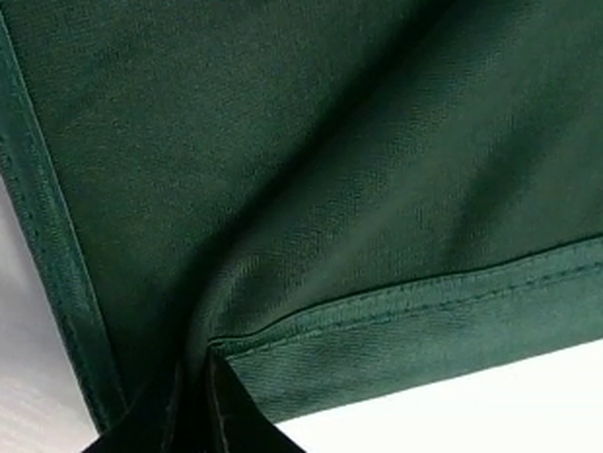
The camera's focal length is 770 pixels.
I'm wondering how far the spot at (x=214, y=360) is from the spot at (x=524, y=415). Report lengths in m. 0.09
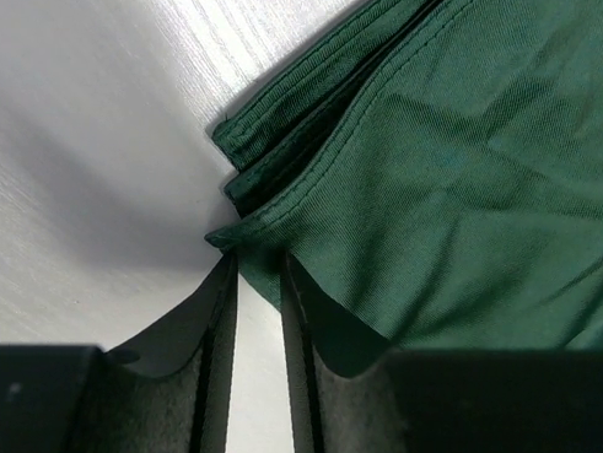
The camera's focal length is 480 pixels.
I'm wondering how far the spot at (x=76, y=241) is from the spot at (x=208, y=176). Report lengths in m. 0.04
